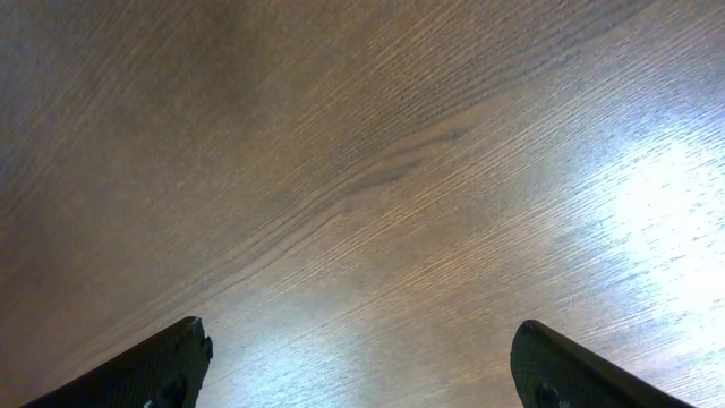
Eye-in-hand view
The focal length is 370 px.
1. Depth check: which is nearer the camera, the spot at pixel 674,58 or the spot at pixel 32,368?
spot at pixel 674,58
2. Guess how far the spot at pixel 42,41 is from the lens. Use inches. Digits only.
10.5
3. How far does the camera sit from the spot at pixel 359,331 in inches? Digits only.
12.3
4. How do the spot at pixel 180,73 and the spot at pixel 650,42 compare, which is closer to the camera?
spot at pixel 650,42
